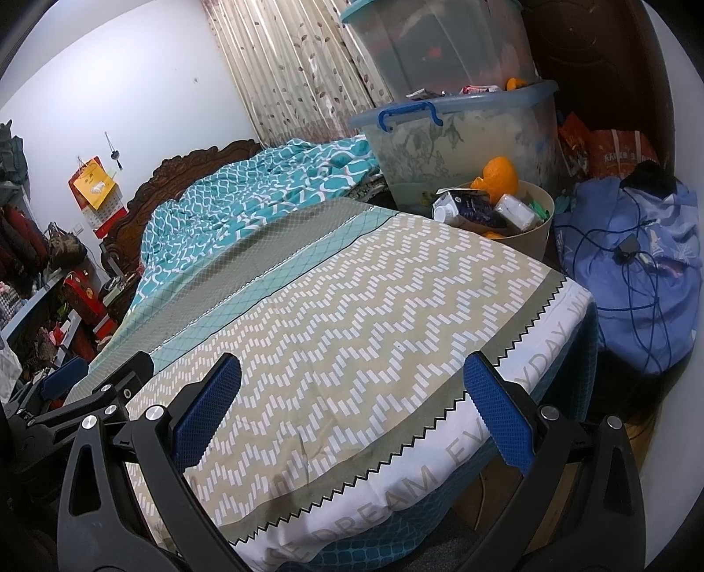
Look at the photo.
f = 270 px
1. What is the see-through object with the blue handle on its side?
It is a clear plastic storage bin.
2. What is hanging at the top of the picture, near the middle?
It is a light-coloured patterned curtain.
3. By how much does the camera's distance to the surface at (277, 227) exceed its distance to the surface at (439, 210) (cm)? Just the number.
25.0
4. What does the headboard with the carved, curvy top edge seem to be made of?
Dark brown wood
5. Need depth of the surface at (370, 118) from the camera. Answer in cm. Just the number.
53.4
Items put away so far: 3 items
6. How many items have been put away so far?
So far, 3 items have been put away.
